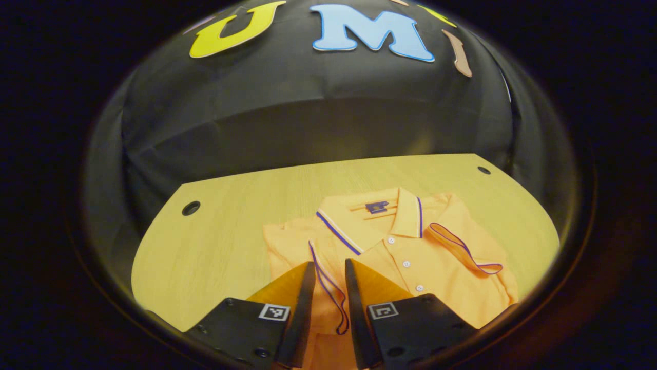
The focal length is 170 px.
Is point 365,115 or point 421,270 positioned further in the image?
point 365,115

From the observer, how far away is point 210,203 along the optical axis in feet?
1.013

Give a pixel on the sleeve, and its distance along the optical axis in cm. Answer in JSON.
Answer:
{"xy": [328, 288], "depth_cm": 15.1}

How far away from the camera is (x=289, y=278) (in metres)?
0.113

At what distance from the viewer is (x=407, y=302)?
64mm

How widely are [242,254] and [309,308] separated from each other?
16.6 cm

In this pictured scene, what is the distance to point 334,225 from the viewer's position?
0.233 m

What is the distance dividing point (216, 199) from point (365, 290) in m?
0.371

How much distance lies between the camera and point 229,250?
0.204 m

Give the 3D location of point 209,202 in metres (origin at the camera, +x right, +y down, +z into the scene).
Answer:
(-0.280, 0.034, 0.312)

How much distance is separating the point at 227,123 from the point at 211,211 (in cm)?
29.2

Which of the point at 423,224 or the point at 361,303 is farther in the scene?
the point at 423,224

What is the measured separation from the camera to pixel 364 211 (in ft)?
0.821

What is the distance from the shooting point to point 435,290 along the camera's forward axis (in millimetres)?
127

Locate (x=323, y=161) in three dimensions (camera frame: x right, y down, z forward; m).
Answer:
(-0.015, -0.094, 0.472)

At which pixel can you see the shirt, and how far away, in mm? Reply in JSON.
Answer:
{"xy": [410, 257], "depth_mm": 175}

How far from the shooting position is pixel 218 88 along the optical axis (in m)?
0.309

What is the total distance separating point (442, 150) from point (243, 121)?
66.0 centimetres

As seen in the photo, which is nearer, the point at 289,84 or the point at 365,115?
the point at 289,84
